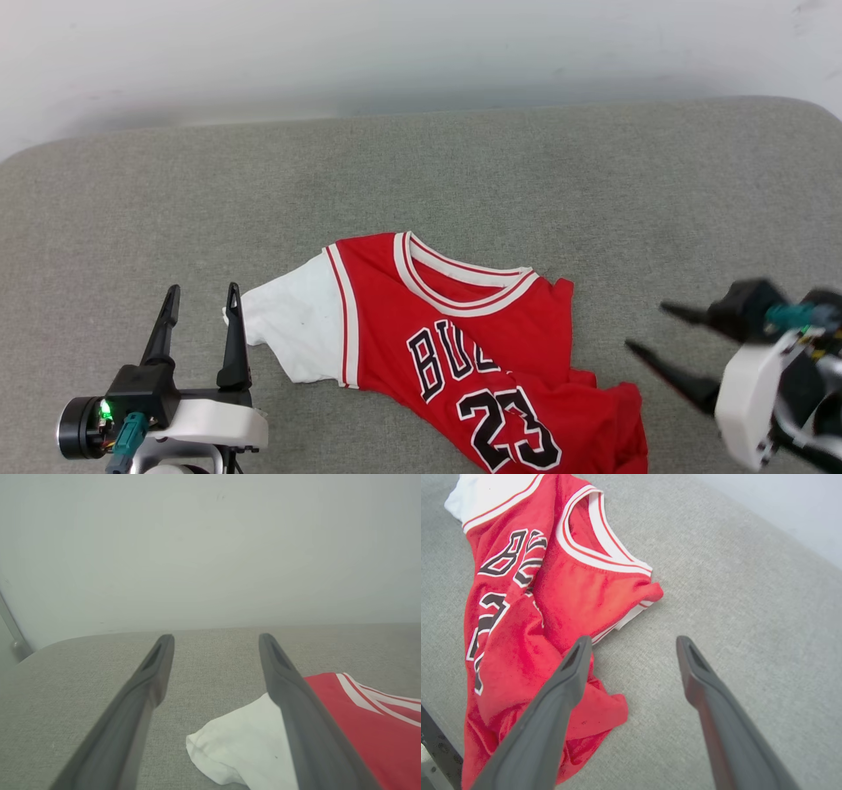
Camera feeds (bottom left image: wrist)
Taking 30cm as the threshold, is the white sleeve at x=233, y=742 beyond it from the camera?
No

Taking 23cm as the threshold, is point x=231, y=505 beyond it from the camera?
Yes

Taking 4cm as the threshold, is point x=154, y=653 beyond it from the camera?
Yes

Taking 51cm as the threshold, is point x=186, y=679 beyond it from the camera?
No

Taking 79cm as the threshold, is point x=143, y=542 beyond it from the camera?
No

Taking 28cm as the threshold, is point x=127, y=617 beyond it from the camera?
Yes

